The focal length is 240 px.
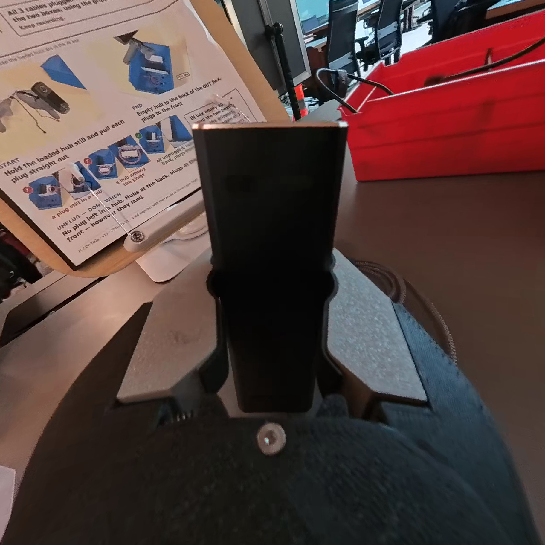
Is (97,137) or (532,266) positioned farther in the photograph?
(97,137)

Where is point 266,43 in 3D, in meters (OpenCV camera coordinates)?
(-0.016, -0.684, 0.708)

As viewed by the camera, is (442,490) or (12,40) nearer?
(442,490)

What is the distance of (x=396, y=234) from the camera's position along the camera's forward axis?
256mm

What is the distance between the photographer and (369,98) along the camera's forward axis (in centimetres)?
36.4

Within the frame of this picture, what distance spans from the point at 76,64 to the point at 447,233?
0.41 metres

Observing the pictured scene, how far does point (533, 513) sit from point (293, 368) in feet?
0.41

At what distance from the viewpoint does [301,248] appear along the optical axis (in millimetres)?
96

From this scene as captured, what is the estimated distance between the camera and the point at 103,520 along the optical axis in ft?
0.13

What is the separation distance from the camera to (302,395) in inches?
5.34

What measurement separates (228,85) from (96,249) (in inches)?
9.98

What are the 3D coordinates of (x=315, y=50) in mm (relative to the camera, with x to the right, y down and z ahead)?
(393, -2001, 2133)

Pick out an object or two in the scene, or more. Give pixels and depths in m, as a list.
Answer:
- instruction sheet (89,114): 0.244 m
- dark hub (268,201): 0.087 m
- red bin (468,132): 0.248 m
- dark desk (452,263): 0.210 m

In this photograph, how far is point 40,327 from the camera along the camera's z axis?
36.3 cm

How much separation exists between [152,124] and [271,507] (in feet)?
1.09

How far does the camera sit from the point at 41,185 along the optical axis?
22.7cm

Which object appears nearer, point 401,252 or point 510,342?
point 510,342

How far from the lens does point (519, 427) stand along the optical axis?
0.13 m
